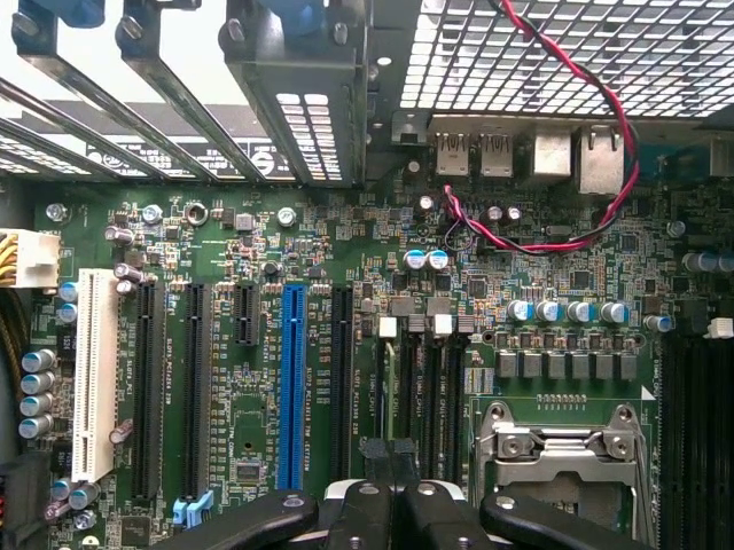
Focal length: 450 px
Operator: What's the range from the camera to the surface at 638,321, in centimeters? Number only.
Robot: 19.8
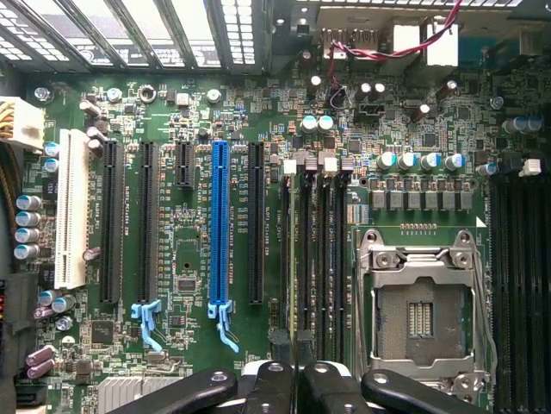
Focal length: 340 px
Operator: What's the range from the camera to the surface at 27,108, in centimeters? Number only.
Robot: 18.3
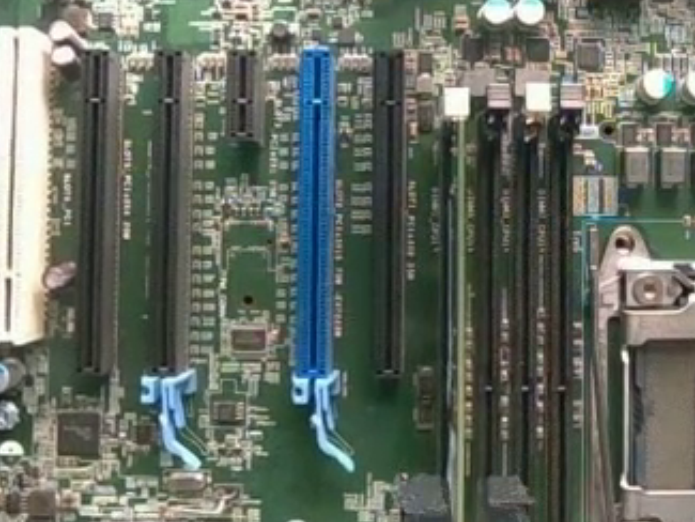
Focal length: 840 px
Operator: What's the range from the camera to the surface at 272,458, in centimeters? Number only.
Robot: 24.8
